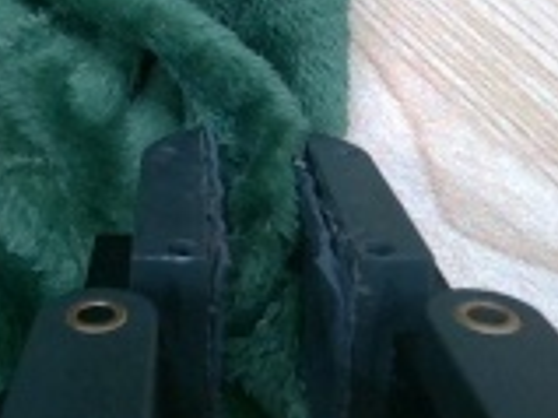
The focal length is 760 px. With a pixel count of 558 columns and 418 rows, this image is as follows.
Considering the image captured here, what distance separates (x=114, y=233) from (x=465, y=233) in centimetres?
5.5

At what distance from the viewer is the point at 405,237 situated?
80 millimetres

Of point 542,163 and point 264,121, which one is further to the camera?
point 542,163

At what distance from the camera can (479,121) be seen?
0.400 feet

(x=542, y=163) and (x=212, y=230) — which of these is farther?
(x=542, y=163)

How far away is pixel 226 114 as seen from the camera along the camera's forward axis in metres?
0.095

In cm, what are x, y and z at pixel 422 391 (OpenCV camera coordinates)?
(1.2, 1.6, 7.0)

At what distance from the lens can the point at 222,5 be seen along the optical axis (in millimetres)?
98

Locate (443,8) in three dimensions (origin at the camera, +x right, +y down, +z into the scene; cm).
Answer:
(2.7, -3.3, 12.8)

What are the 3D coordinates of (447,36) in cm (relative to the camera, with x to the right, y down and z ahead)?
(2.7, -2.8, 12.6)

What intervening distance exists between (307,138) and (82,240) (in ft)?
0.100

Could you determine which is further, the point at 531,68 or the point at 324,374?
the point at 531,68

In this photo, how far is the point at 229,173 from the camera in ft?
0.309

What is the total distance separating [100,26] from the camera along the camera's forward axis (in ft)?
0.316

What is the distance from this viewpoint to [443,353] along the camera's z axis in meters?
0.068

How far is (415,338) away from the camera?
0.237ft

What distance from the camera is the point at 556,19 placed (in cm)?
12.8

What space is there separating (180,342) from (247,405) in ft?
0.048
